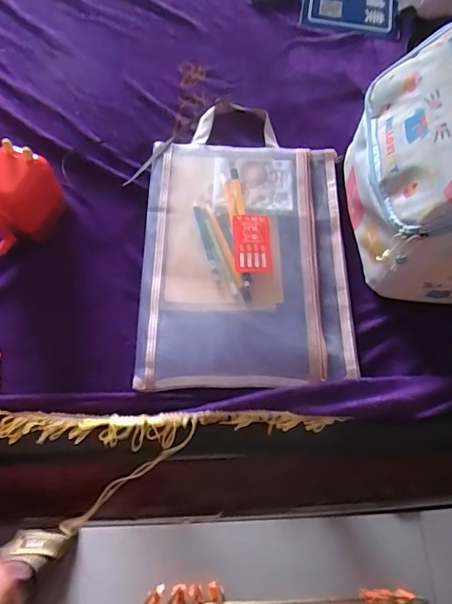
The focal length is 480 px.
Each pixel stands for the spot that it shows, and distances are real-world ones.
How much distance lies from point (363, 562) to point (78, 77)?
47.24 inches

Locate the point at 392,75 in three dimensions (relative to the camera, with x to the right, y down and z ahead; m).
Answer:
(0.179, -0.243, 0.503)

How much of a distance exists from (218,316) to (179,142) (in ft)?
0.810

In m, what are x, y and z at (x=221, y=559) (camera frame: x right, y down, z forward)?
(-0.010, 0.676, 1.297)

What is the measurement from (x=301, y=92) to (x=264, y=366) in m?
0.415

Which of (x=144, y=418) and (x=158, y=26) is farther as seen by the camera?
(x=158, y=26)

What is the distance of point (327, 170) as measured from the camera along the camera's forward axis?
0.621 metres

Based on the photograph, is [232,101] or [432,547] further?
[432,547]

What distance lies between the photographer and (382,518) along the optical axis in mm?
1192

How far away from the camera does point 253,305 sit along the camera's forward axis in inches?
21.70

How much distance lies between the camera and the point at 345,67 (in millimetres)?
704

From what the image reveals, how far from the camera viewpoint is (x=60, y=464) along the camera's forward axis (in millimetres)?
521

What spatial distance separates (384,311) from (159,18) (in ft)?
1.865

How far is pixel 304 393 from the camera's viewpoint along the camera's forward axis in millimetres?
504

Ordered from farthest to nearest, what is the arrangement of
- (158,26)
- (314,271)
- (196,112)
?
1. (158,26)
2. (196,112)
3. (314,271)

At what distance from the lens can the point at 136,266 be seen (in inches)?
22.83

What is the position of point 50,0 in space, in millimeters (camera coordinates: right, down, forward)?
(-280, -479, 755)

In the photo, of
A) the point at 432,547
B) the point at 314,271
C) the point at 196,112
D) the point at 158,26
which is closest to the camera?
the point at 314,271

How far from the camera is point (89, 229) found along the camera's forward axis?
1.976 feet

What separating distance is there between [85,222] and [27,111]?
0.202 meters

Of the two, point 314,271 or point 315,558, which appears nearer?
point 314,271

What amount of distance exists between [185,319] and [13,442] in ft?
0.695

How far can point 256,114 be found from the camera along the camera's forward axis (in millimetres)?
643
